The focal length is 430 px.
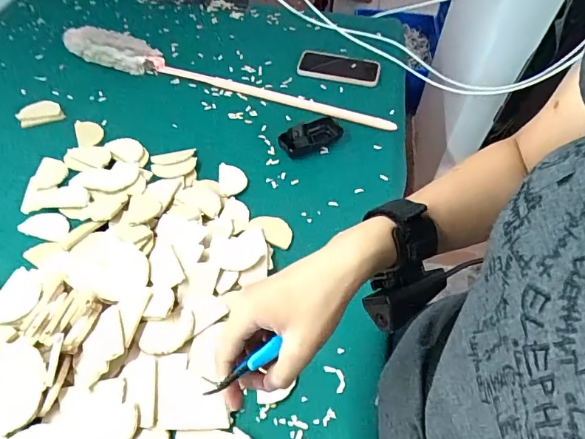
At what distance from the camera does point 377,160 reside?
2.333 feet

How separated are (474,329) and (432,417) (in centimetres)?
7.2

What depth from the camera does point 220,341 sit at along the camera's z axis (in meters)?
0.498

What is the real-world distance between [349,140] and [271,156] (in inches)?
5.45

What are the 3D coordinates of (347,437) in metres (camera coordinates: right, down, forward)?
(0.058, 0.231, 0.455)

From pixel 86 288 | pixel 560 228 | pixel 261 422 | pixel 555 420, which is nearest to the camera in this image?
pixel 555 420

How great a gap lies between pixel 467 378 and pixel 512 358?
60 mm

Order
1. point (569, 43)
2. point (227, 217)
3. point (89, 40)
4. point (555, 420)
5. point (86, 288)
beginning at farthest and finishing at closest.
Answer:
point (89, 40)
point (569, 43)
point (227, 217)
point (86, 288)
point (555, 420)

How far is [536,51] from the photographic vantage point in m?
0.826

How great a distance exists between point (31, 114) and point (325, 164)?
1.721 ft

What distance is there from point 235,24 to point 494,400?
0.959 metres

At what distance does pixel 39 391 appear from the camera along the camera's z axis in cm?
44.7

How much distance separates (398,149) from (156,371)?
505 mm

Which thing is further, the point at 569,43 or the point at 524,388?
the point at 569,43

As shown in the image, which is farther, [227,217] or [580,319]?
[227,217]

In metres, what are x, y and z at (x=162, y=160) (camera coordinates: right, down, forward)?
(-0.205, -0.093, 0.677)

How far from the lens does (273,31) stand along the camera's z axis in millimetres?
950

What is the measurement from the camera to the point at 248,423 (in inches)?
18.03

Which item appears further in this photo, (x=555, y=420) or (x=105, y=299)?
(x=105, y=299)

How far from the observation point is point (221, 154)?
714mm

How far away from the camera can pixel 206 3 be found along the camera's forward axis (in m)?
0.983

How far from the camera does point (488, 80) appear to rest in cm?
87.3

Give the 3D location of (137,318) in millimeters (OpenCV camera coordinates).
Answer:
(-179, 114, 493)
